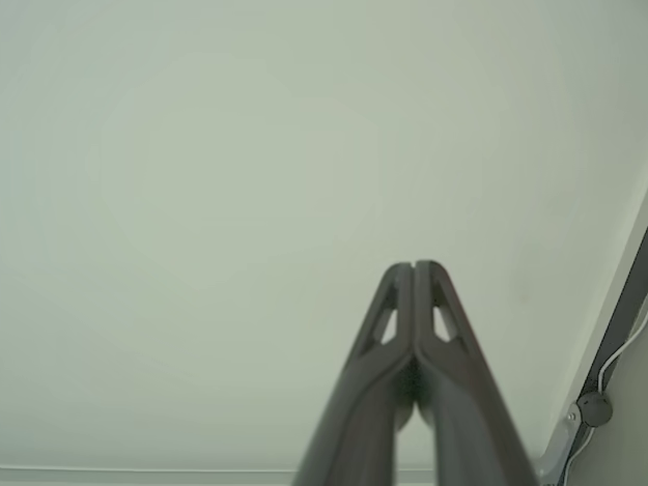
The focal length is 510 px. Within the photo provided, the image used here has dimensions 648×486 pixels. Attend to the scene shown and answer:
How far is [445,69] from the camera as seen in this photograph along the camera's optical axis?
55.7 centimetres

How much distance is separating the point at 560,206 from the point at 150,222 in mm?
524

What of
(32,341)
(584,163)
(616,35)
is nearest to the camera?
(616,35)

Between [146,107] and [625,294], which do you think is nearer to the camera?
[146,107]

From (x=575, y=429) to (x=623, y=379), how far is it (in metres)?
0.16

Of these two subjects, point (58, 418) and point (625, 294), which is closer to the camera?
point (625, 294)

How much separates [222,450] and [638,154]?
2.573ft

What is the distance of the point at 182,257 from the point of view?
2.269ft

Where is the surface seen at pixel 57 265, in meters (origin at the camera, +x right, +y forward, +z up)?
(-0.331, 0.696, -0.028)

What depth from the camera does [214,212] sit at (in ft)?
2.16

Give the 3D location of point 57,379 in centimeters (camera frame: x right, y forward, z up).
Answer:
(-38.1, 80.2, -19.8)

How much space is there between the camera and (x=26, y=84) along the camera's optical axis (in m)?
0.57

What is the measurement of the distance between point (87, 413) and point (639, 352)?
0.82 meters

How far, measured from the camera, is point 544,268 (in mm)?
703

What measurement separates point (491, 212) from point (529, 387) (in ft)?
1.16

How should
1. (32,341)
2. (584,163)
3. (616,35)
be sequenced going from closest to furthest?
(616,35) < (584,163) < (32,341)

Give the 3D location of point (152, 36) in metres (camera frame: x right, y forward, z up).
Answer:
(-0.170, 0.540, 0.208)

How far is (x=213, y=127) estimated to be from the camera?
0.60 m

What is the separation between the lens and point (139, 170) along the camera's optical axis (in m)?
0.62

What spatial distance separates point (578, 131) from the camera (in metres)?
0.59

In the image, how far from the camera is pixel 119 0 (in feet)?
1.71

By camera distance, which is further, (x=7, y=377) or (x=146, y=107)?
(x=7, y=377)

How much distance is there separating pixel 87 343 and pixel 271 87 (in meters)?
0.45
